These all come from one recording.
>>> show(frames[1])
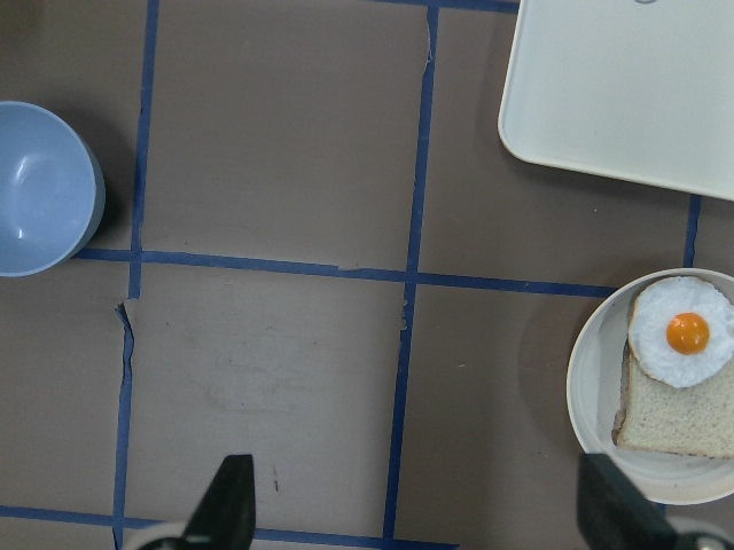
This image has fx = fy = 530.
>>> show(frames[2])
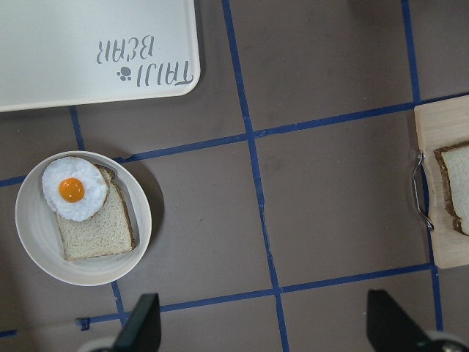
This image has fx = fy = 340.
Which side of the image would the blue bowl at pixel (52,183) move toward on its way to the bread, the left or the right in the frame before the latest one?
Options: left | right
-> right
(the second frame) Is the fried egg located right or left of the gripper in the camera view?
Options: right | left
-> left
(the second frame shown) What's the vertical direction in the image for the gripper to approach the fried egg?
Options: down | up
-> up
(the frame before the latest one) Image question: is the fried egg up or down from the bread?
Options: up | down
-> up
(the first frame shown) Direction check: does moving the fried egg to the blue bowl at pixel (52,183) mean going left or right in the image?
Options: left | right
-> left
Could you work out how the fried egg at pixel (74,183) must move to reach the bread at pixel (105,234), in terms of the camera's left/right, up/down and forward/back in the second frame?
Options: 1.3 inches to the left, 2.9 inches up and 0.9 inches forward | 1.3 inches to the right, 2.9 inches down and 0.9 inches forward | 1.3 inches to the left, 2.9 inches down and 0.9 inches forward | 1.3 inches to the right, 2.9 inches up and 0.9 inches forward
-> 1.3 inches to the right, 2.9 inches down and 0.9 inches forward
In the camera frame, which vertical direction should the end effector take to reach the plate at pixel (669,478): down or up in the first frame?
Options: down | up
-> down
